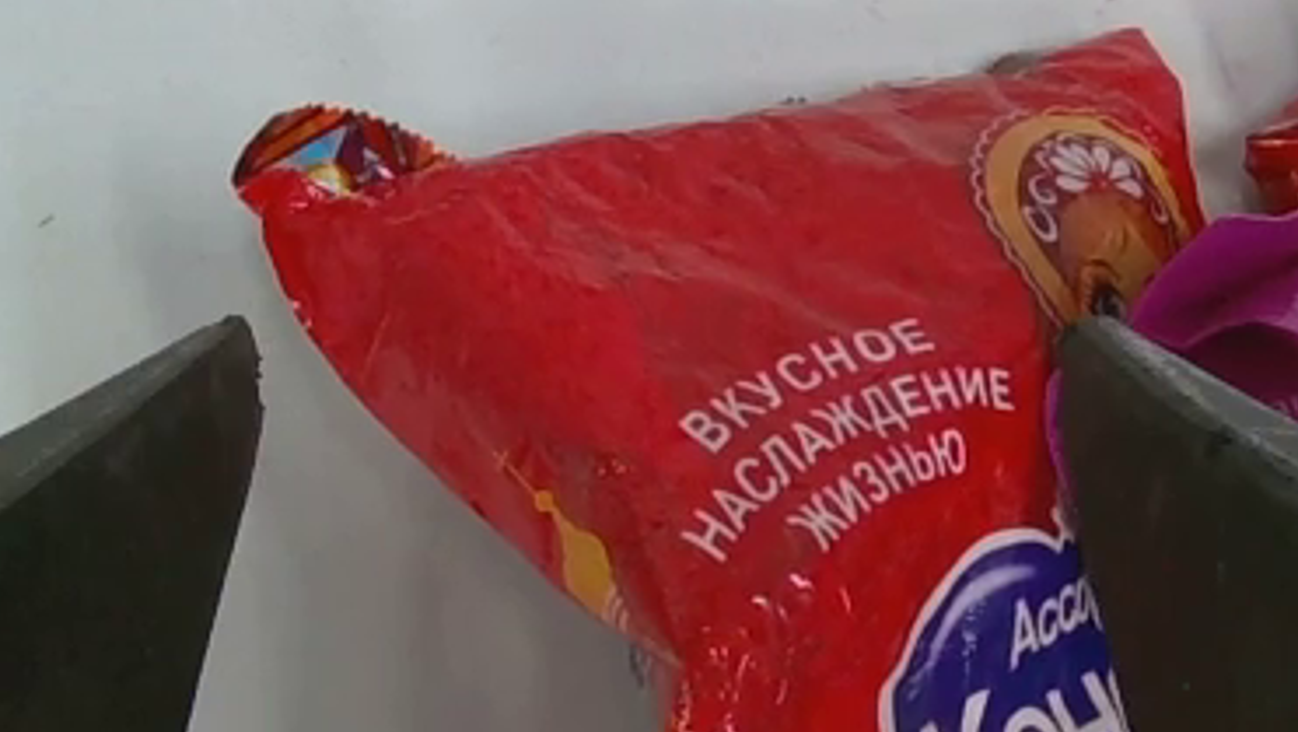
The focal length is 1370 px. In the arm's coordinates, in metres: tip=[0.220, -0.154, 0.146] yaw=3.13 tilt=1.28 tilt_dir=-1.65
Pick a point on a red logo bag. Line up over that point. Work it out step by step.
Red logo bag: pixel (722, 362)
Spot straight below the gripper: (600, 434)
Error right in the picture ≈ 0.019 m
Error up in the picture ≈ 0.013 m
Picture right, in the arm's axes = (cos(yaw), sin(yaw)) = (cos(3.13), sin(3.13)) = (-1.000, 0.012)
Picture up, in the arm's axes = (-sin(yaw), cos(yaw)) = (-0.012, -1.000)
Move = error right · picture right + error up · picture up = 0.019 · (-1.000, 0.012) + 0.013 · (-0.012, -1.000) = (-0.019, -0.013) m
New position = tip + move = (0.220, -0.154) + (-0.019, -0.013) = (0.201, -0.167) m
Distance to move = √((-0.019)² + (-0.013)²) = 0.023 m
Lined up to begin with (within 0.02 m)? 0.023 ≥ 0.02, so no
